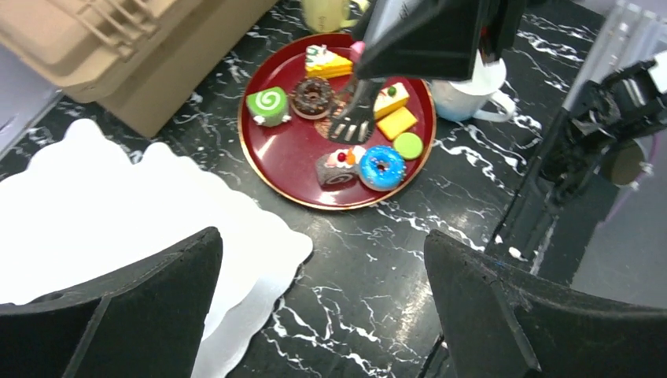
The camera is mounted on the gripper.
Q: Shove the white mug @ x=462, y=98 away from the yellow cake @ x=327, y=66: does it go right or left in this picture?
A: Right
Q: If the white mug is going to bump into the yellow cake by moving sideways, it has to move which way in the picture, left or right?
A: Left
